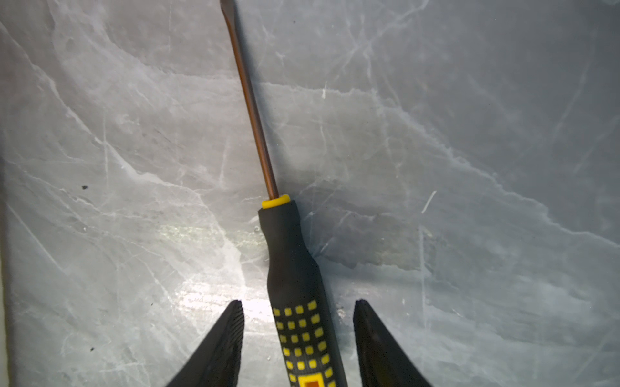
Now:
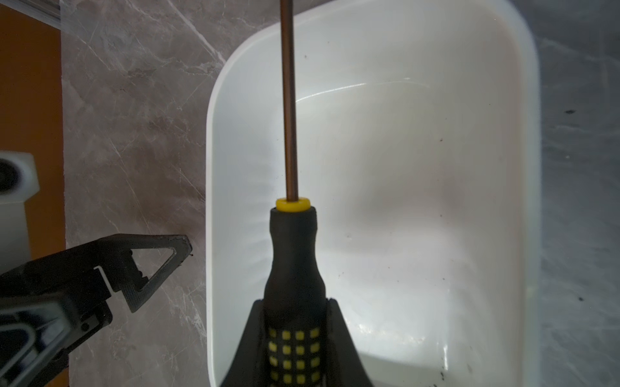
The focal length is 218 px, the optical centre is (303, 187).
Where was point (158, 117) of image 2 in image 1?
out of view
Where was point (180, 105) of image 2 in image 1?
out of view
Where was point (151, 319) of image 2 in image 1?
out of view
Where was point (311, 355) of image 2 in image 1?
on the gripper
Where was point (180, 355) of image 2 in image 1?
out of view
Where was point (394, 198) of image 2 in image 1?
out of view
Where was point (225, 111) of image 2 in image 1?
out of view
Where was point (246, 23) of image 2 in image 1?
out of view
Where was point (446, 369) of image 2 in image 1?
out of view
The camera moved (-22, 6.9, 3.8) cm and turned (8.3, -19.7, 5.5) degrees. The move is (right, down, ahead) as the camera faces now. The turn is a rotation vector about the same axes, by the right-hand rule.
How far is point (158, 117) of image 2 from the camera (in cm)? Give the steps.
Same point in image 1: out of view, so can't triangulate
Depth ≈ 27.6 cm
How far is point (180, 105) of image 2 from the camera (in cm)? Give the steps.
Same point in image 1: out of view, so can't triangulate
Depth ≈ 25.9 cm
